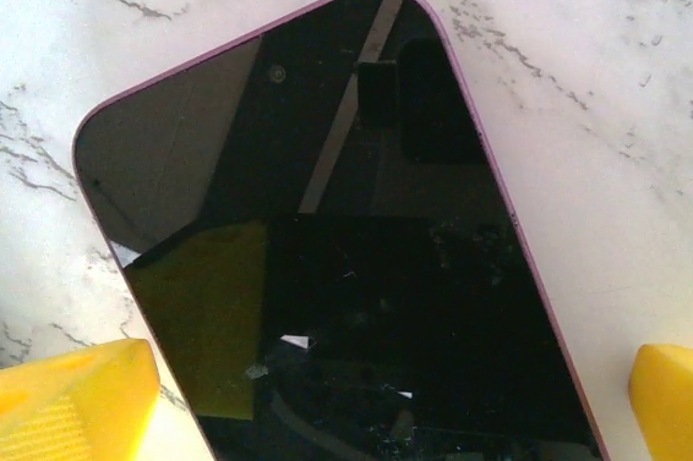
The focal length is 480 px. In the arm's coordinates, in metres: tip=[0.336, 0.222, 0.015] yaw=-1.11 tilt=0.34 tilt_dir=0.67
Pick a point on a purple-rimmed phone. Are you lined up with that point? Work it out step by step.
Purple-rimmed phone: pixel (331, 251)
Spot straight below the gripper: (394, 367)
Gap right in the picture ≈ -0.012 m
Gap up in the picture ≈ 0.024 m
Picture right, in the arm's axes = (cos(yaw), sin(yaw)) = (cos(-1.11), sin(-1.11)) = (0.445, -0.896)
Picture up, in the arm's axes = (-sin(yaw), cos(yaw)) = (0.896, 0.445)
Move = gap right × picture right + gap up × picture up = -0.012 × (0.445, -0.896) + 0.024 × (0.896, 0.445) = (0.016, 0.021) m
New position = tip + move = (0.336, 0.222) + (0.016, 0.021) = (0.352, 0.243) m
Distance to move = √(0.016² + 0.021²) = 0.026 m
Lined up (within 0.02 m)? 0.026 ≥ 0.02, so no
